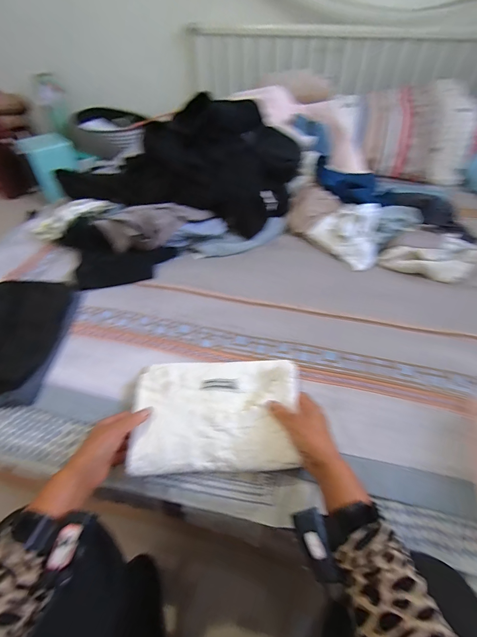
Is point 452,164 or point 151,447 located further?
point 452,164

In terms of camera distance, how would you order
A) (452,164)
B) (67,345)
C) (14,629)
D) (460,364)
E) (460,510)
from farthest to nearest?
1. (452,164)
2. (67,345)
3. (460,364)
4. (460,510)
5. (14,629)

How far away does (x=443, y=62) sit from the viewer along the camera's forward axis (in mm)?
1486

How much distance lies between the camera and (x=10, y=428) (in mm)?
539

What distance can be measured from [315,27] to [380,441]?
1.903 m

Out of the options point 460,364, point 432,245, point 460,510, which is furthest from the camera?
point 432,245

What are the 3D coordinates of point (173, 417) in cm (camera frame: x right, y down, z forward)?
(-10.2, 15.5, 49.3)

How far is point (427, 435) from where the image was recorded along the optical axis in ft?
1.608

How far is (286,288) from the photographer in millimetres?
790

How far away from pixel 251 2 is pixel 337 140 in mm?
1016

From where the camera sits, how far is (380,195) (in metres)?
0.932

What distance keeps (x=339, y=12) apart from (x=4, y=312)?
73.47 inches

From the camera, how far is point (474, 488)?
0.444m

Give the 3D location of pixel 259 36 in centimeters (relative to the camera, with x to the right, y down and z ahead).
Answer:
(10.5, -144.9, 161.7)

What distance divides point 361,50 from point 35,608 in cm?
215.8

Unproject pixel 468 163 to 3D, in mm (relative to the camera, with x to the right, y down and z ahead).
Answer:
(815, -549, 1113)

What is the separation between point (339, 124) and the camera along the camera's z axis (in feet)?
3.789

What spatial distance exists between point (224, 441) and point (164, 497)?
13.0 centimetres

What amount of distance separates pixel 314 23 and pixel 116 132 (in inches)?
48.61

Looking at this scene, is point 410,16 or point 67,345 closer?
point 67,345

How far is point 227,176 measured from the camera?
81.0 cm

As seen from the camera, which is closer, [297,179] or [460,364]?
[460,364]

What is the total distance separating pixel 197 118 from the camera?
764 mm
